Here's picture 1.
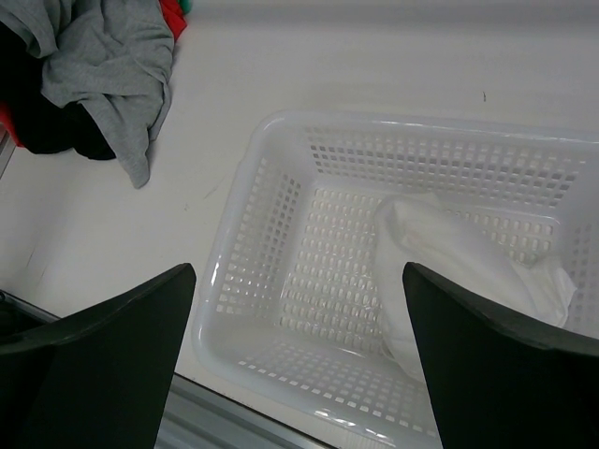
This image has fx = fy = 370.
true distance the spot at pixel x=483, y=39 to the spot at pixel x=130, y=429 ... 20.6 inches
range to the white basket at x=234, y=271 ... 14.3 inches
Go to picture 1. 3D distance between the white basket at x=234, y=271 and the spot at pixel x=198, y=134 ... 10.4 inches
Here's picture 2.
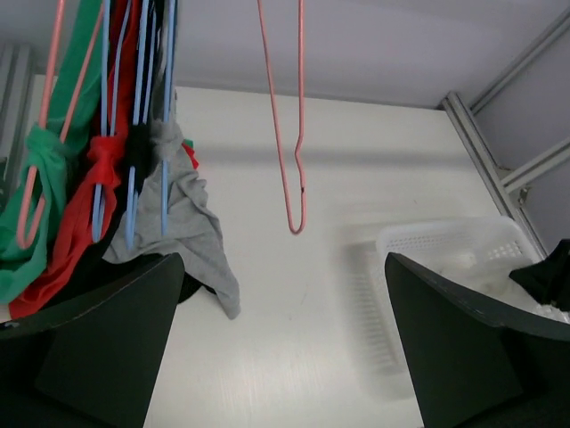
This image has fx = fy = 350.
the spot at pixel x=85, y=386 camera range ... 3.1 inches
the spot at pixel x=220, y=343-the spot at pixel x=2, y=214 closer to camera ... the spot at pixel x=2, y=214
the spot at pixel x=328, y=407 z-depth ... 21.1 inches
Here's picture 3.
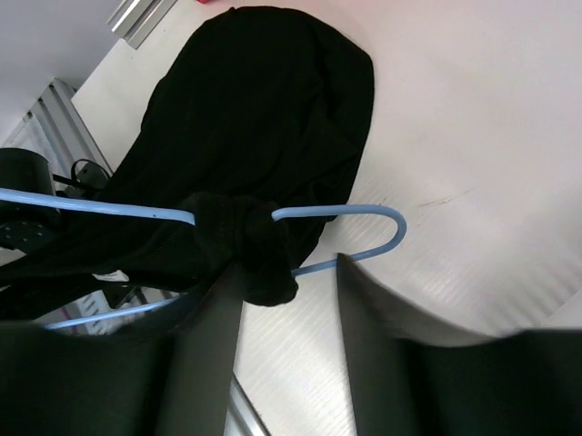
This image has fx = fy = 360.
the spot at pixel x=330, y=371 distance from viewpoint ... 11.4 inches
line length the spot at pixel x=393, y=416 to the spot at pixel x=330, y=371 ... 9.3 inches
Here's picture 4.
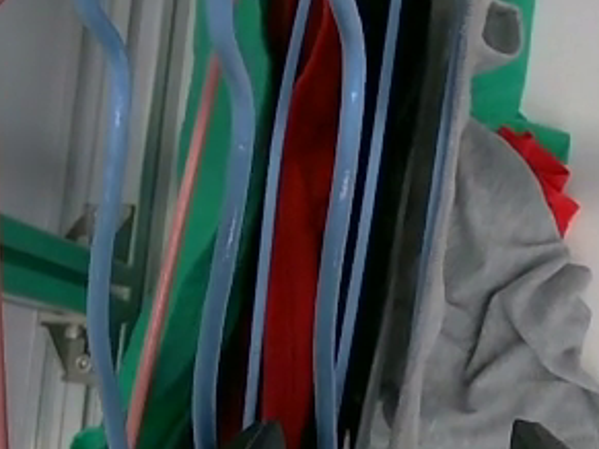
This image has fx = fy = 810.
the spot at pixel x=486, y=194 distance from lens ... 18.6 inches
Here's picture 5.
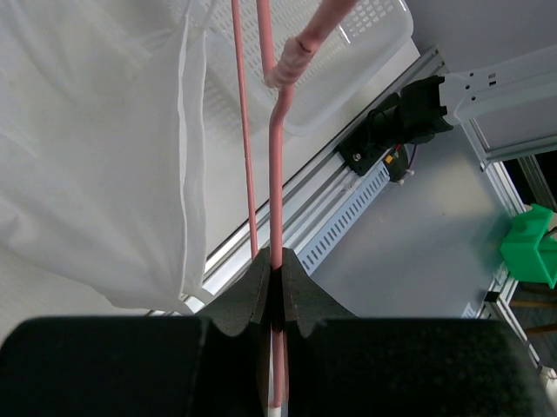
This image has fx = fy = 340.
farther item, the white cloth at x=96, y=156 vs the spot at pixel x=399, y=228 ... the spot at pixel x=399, y=228
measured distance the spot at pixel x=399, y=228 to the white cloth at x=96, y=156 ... 20.1 inches
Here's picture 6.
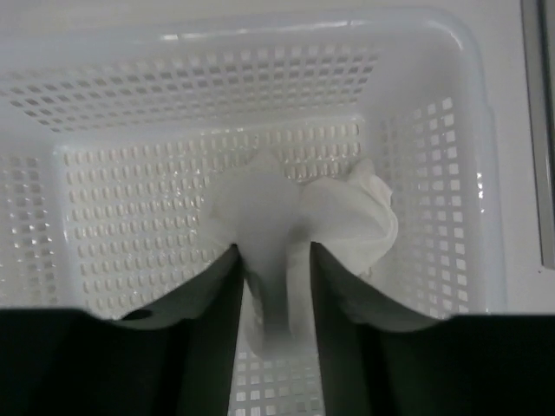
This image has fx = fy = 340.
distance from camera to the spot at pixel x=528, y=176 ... 12.2 inches
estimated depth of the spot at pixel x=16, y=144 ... 9.9 inches
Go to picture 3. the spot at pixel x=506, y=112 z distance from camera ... 11.0 inches
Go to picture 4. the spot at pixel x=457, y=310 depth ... 18.2 inches
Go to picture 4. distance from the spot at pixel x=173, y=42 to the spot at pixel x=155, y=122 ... 2.6 inches
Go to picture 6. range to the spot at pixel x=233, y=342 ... 4.7 inches
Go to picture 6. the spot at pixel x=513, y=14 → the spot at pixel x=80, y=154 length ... 15.9 inches
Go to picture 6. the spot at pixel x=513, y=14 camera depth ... 11.9 inches
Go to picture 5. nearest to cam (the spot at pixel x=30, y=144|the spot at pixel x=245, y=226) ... the spot at pixel x=30, y=144
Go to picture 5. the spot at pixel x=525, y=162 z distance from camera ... 88.4 inches
